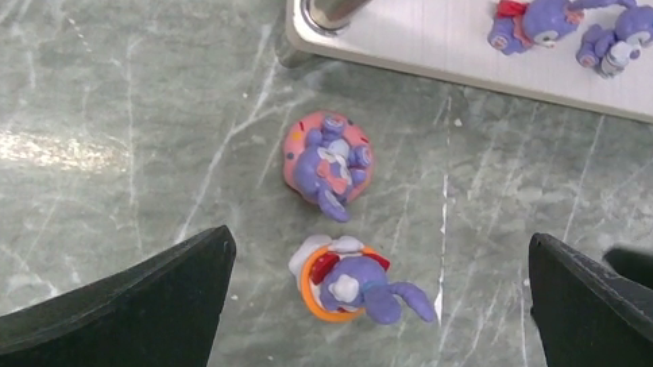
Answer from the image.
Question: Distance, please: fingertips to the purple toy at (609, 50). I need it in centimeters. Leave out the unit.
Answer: 29.7

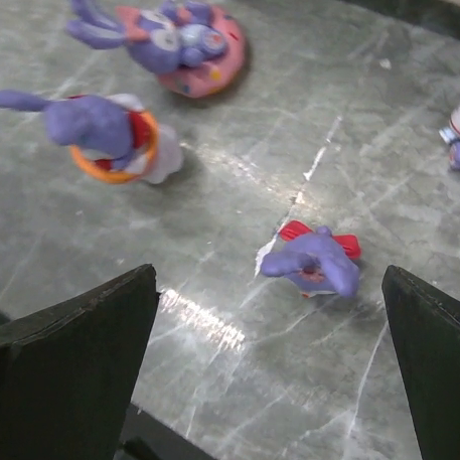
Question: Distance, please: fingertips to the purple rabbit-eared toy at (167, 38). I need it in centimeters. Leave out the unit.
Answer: 15.5

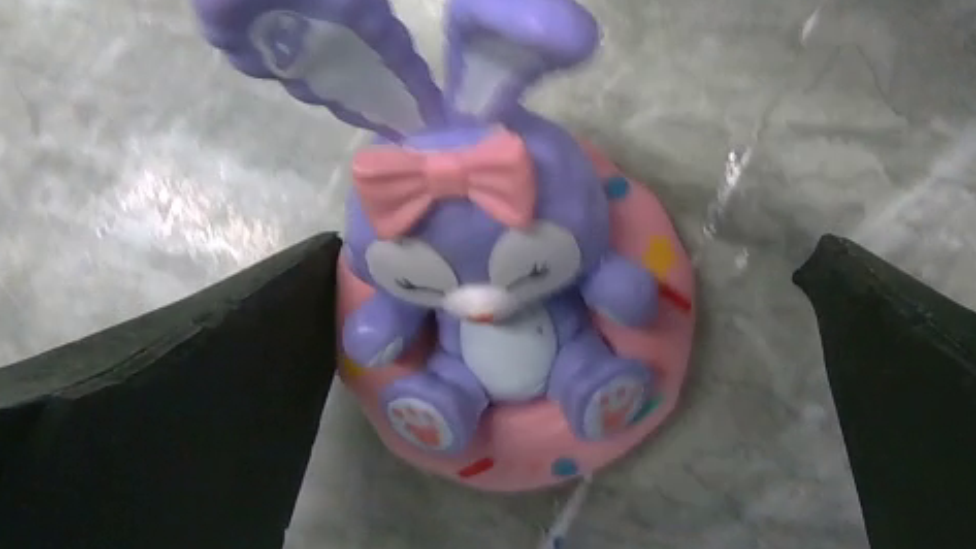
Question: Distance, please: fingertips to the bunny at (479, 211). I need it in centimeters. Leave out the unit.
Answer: 4.9

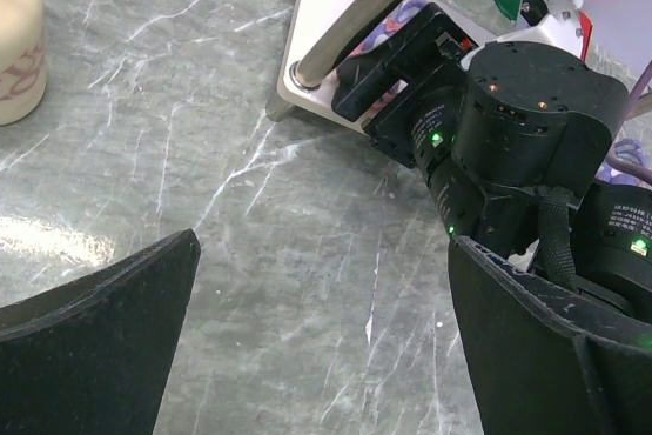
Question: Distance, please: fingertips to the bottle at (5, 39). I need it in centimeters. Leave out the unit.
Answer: 22.1

